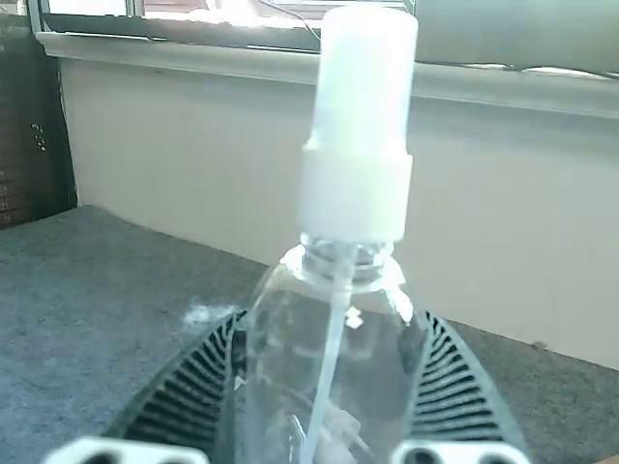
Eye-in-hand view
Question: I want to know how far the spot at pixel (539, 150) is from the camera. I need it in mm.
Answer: 406 mm.

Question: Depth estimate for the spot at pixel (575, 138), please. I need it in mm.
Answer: 390 mm.

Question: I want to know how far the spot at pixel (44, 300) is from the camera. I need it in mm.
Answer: 490 mm.

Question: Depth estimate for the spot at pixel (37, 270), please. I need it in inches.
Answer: 21.6 in.

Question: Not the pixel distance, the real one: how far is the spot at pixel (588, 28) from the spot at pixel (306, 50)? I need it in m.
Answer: 0.255 m.

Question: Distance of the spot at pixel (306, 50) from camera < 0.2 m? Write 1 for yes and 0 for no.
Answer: 0

